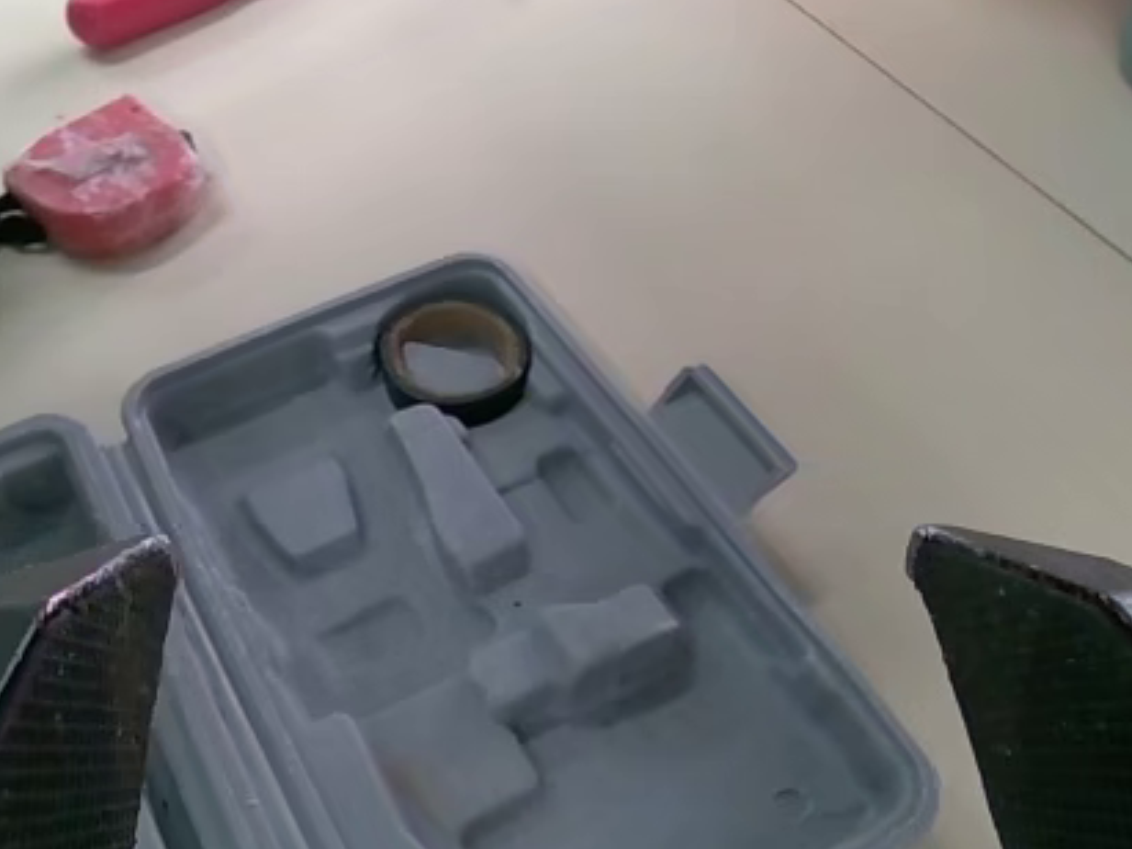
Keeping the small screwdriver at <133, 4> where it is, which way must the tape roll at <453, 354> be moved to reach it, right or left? Left
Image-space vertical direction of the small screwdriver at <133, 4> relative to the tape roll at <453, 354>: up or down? Up
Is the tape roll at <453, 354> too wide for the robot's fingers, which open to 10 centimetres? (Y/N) N
